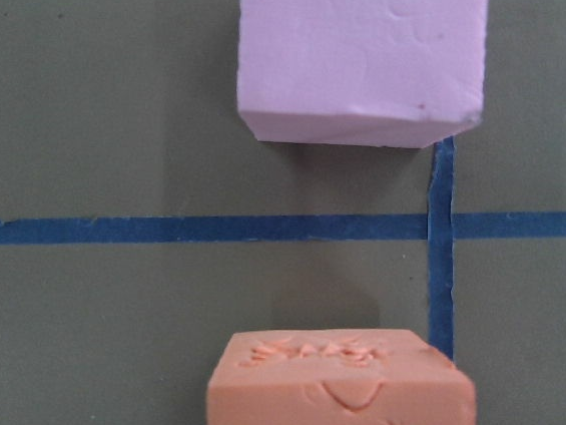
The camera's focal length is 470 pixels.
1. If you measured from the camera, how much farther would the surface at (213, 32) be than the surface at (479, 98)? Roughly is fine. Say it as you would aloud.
sixty millimetres
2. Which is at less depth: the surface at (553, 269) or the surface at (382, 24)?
the surface at (382, 24)
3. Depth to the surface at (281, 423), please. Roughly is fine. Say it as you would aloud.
one hundred nine millimetres
